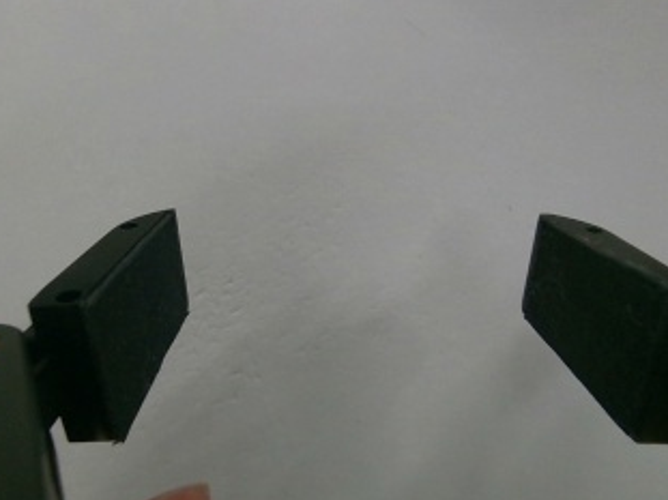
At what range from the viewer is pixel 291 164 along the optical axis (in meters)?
0.160

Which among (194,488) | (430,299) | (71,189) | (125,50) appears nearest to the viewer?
(194,488)

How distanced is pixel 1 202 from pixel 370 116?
0.433ft

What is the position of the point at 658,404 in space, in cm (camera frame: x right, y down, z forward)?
(5.1, 2.4, 7.3)

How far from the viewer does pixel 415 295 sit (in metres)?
0.139

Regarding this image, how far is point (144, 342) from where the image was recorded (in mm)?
85

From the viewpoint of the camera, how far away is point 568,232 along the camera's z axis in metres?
0.089

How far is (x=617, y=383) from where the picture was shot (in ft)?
0.258

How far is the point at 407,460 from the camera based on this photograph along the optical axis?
11.9cm

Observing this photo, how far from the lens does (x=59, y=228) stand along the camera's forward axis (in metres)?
0.152

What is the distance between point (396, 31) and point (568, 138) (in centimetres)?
7.9

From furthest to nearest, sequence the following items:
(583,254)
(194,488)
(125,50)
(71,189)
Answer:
(125,50) → (71,189) → (194,488) → (583,254)

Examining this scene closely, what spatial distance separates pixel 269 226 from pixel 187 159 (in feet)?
0.134

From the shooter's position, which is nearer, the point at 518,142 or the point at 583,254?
the point at 583,254

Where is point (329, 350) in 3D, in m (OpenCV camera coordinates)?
(-0.001, 0.029, 0.132)

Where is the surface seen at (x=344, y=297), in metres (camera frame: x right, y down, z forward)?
(0.003, 0.014, 0.139)

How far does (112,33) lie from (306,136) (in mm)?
101

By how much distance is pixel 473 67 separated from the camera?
17.8cm

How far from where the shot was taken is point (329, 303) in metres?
0.138

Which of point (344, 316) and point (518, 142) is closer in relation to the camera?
point (344, 316)

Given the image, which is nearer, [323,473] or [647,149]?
[323,473]

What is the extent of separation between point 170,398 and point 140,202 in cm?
6.7
